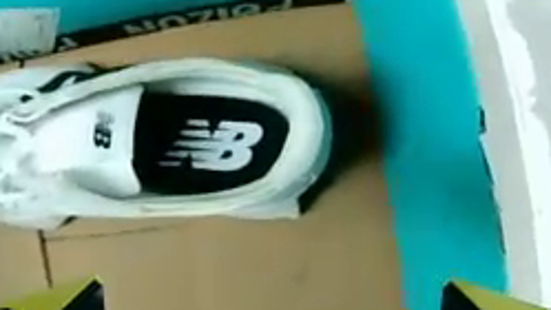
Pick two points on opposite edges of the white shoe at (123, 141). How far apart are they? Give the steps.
Physical size ≈ 7.4 cm
Edge pixels: (120, 70), (127, 218)
Size in the image = sqrt((127 - 120)^2 + (218 - 70)^2) = 148 px
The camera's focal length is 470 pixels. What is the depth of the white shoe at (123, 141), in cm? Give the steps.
Depth = focal length * physical size / size in the image = 470 * 7.4 / 148 = 23.5 cm
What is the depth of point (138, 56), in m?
0.318
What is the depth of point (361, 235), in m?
0.306
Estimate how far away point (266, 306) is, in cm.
30.1
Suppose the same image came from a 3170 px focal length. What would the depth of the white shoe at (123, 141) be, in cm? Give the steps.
Depth = focal length * physical size / size in the image = 3170 * 7.4 / 148 = 158.5 cm
